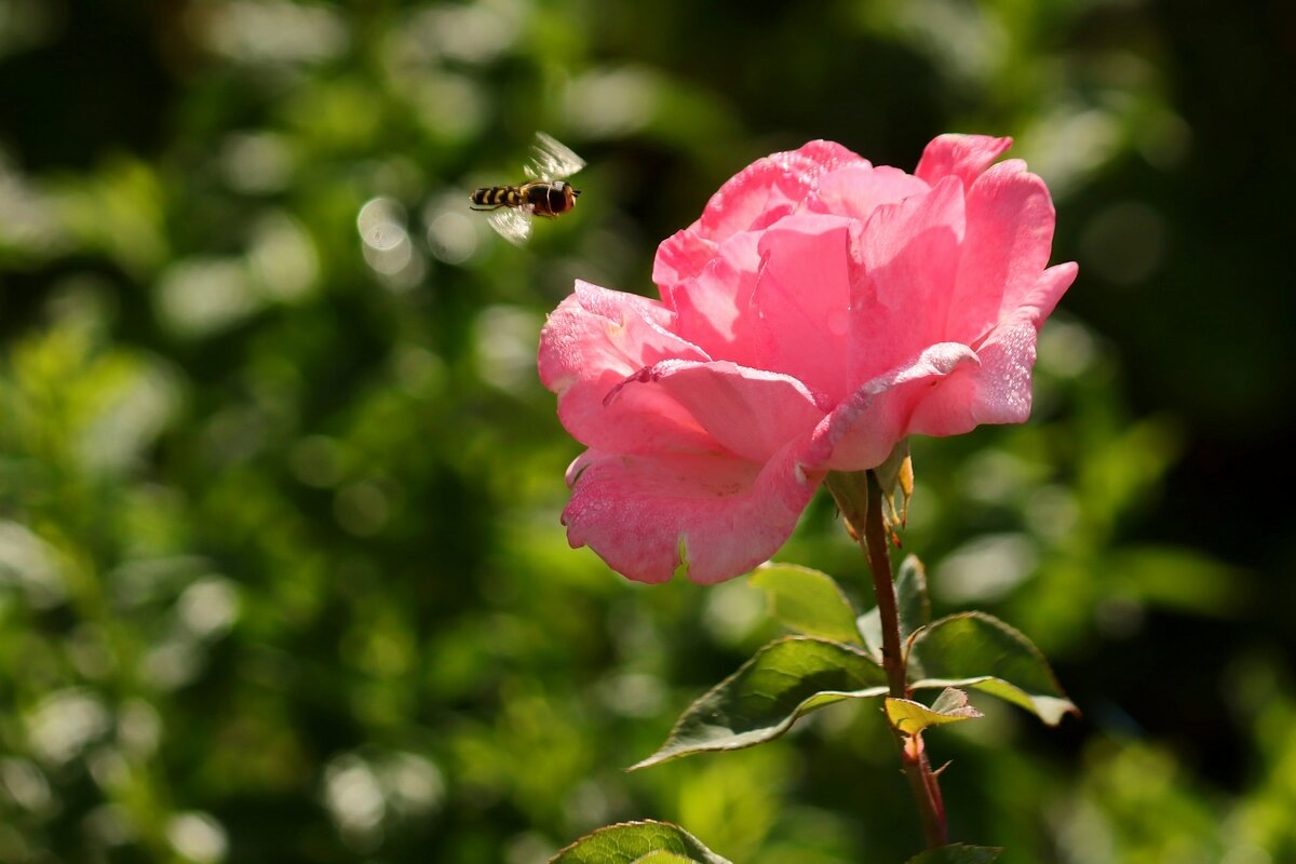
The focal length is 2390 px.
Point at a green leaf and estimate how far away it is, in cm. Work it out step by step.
Position in the image: (772, 696)
Endpoints: (630, 768), (866, 655)
Apparent size = sqrt((866 - 630)^2 + (768 - 655)^2) = 262 px
Actual size: about 3.9 cm
Depth = focal length * actual size / apparent size = 2390 * 3.9 / 262 = 35.6 cm
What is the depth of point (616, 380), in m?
0.36
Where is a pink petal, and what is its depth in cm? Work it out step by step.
Position in the image: (685, 511)
Endpoints: (563, 513), (804, 508)
Apparent size = sqrt((804 - 563)^2 + (513 - 508)^2) = 241 px
Actual size: about 3.5 cm
Depth = focal length * actual size / apparent size = 2390 * 3.5 / 241 = 34.7 cm
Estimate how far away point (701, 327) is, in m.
0.36
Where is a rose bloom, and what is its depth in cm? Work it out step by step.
Position in the image: (799, 349)
Endpoints: (563, 515), (1044, 189)
Apparent size = sqrt((1044 - 563)^2 + (515 - 189)^2) = 581 px
Actual size: about 8.6 cm
Depth = focal length * actual size / apparent size = 2390 * 8.6 / 581 = 35.4 cm
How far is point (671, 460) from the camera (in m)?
0.36
